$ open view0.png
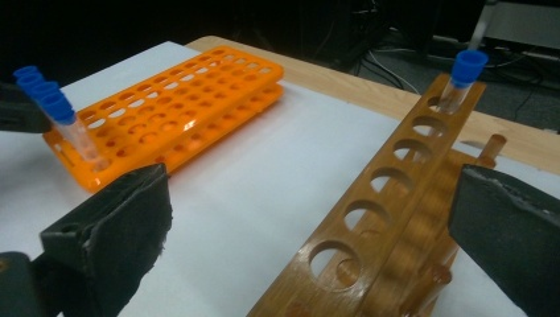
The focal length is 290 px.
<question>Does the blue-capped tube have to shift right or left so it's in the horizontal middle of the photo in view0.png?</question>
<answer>left</answer>
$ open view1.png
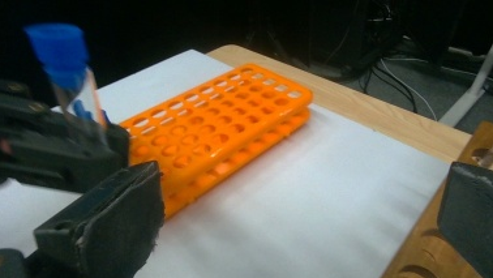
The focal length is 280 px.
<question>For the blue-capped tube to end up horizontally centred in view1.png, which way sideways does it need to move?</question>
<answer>right</answer>
